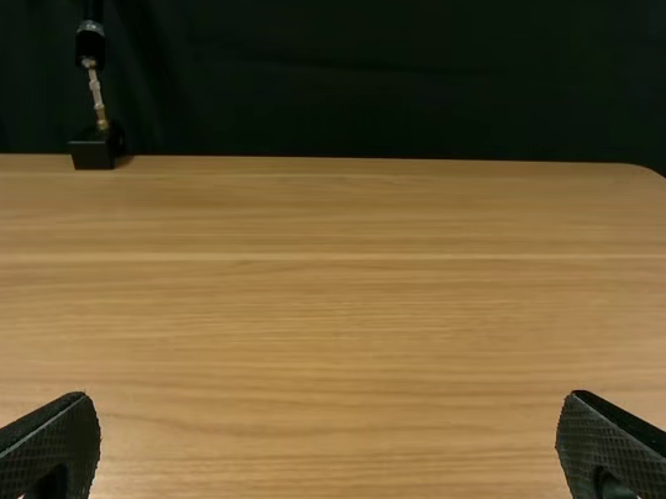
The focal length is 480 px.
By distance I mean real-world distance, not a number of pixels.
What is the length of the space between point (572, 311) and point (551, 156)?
44.3 centimetres

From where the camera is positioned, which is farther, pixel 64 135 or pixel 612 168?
pixel 64 135

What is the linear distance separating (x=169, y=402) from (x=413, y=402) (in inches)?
5.70

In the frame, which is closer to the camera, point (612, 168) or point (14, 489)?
point (14, 489)

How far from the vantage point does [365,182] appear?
0.558 m

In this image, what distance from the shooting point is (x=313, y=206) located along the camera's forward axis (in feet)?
1.642

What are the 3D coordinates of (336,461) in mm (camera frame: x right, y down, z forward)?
(2, 112, 253)

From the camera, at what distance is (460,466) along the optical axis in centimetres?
25.5

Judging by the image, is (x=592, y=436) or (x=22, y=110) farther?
(x=22, y=110)

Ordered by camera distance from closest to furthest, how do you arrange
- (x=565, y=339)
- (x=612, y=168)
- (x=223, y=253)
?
(x=565, y=339)
(x=223, y=253)
(x=612, y=168)

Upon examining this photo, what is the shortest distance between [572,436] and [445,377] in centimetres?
22.5

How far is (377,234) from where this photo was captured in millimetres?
458

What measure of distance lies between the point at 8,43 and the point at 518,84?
0.693 m

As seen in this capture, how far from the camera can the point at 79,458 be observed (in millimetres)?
89

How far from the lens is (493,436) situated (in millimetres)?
271

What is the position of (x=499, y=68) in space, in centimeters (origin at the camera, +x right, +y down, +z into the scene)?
(23.4, -25.4, 67.2)

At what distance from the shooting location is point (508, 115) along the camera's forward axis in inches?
27.77

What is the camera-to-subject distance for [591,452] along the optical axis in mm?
84

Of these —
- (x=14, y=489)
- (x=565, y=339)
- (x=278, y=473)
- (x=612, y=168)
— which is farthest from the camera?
(x=612, y=168)

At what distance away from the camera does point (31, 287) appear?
1.206ft

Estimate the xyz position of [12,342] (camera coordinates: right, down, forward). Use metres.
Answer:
(-0.215, 0.063, 0.316)

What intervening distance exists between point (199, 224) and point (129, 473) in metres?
0.260

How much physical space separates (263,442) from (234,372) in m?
0.056
